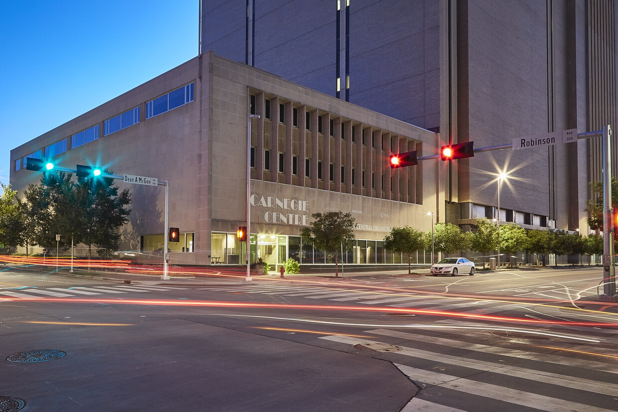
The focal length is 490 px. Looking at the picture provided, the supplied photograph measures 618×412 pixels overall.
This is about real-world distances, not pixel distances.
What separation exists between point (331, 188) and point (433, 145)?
20.3 meters

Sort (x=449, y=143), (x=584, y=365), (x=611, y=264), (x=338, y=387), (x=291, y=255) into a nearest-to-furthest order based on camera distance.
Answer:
(x=338, y=387) < (x=584, y=365) < (x=611, y=264) < (x=291, y=255) < (x=449, y=143)

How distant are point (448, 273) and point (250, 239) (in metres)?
17.3

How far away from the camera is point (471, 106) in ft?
221

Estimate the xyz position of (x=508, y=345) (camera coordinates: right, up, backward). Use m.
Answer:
(4.09, -2.86, -10.05)

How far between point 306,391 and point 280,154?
3948 cm

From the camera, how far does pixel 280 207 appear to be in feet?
144

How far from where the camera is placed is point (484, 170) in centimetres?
6944

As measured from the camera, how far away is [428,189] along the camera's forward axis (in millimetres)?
62844

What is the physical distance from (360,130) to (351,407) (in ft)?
161

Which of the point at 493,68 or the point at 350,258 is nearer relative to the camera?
the point at 350,258

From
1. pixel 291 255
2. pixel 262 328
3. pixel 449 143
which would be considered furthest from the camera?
pixel 449 143

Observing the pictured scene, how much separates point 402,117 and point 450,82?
25.5 feet

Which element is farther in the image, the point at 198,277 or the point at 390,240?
the point at 390,240

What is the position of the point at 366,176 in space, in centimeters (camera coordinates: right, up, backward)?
(643, 334, -5484)

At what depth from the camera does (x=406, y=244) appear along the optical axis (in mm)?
48656

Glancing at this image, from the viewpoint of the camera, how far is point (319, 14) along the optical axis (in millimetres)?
74750

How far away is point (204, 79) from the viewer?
1534 inches

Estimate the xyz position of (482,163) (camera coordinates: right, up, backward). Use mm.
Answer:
(24434, 5960, -69062)

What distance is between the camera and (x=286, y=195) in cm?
4447

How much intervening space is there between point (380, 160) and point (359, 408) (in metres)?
51.7

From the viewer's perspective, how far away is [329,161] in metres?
49.8

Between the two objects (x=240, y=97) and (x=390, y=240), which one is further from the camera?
(x=390, y=240)
